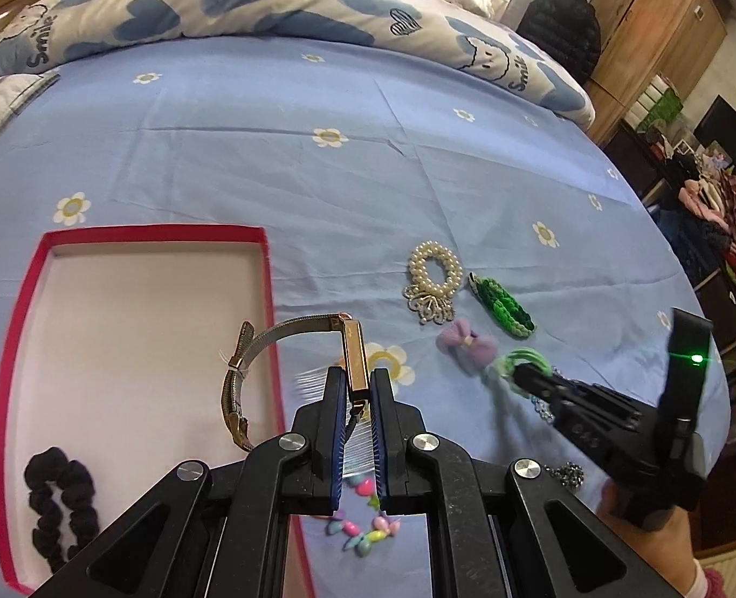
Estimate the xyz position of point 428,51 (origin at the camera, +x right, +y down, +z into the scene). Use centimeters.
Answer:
(15.8, -61.5, 65.3)

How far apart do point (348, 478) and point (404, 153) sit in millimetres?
390

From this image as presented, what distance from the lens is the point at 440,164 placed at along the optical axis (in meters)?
0.433

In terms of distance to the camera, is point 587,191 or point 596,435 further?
point 587,191

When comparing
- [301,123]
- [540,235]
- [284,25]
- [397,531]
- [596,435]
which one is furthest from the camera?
[284,25]

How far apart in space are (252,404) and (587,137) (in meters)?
1.272

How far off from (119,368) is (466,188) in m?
0.435

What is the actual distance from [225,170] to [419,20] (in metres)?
0.710

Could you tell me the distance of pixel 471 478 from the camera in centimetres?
6.7

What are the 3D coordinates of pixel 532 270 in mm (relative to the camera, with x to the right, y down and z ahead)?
(204, -35, 376)

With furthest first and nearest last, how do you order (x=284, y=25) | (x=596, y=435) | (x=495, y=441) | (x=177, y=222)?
1. (x=284, y=25)
2. (x=177, y=222)
3. (x=495, y=441)
4. (x=596, y=435)

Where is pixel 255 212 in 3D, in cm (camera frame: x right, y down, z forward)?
(-10.6, -8.1, 29.5)

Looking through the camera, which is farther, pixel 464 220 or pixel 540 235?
pixel 540 235

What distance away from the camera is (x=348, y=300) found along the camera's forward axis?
0.905ft

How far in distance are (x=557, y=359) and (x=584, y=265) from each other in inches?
8.25

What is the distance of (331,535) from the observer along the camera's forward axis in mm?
168

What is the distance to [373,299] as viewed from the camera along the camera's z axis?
28.4cm

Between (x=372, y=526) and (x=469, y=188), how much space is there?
409 mm

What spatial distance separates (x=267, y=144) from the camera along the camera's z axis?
1.152ft

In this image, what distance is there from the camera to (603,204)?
60.2 cm

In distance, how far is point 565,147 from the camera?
72.3 cm

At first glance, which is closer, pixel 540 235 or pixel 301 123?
pixel 301 123

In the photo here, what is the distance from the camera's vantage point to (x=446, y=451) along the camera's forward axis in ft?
0.249
